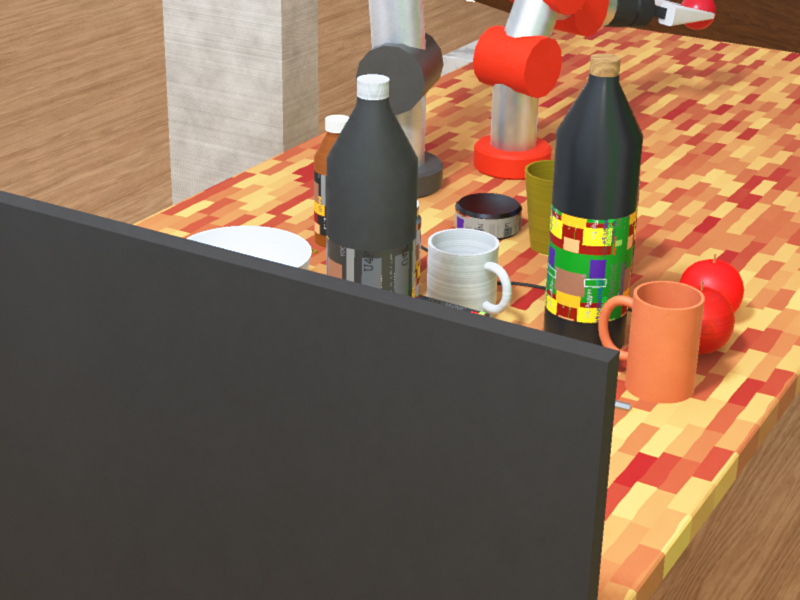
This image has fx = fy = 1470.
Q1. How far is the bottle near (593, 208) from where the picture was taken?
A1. Approx. 148 cm

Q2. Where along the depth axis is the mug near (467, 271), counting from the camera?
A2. Approx. 158 cm

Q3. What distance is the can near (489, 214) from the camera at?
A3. Approx. 182 cm

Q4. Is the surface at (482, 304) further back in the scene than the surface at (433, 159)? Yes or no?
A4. No

